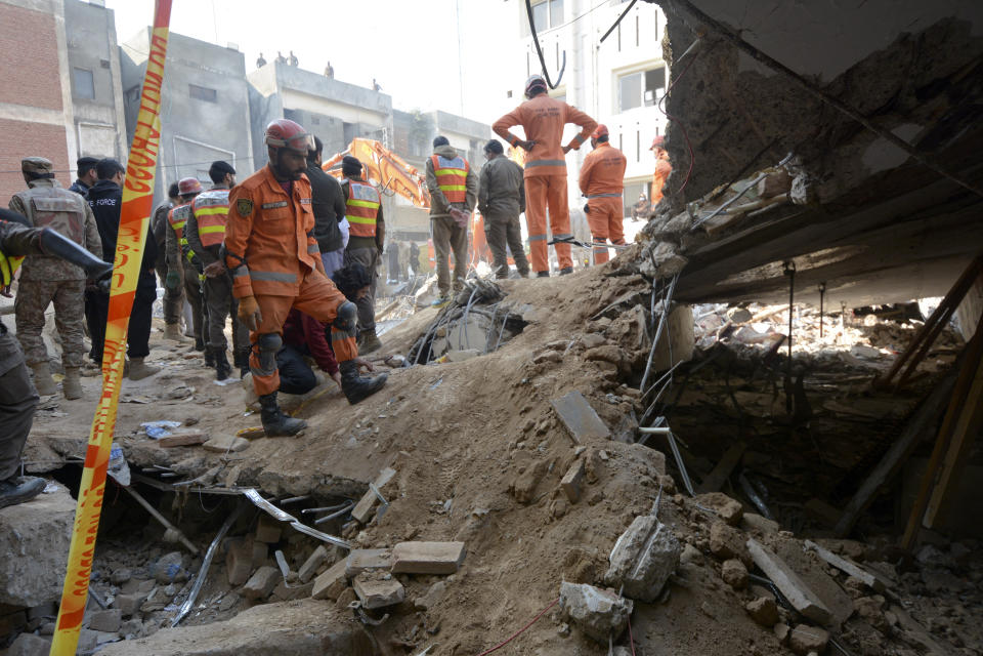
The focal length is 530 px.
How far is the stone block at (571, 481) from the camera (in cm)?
247.9
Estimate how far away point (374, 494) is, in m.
3.156
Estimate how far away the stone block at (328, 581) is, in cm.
268.2
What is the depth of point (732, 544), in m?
2.244
